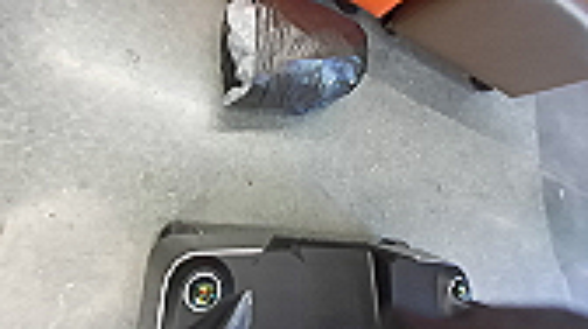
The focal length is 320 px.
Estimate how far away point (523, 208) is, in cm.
134.6
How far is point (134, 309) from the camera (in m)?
0.694
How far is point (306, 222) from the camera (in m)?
0.885
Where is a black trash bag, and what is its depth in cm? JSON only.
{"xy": [295, 47], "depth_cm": 63.5}
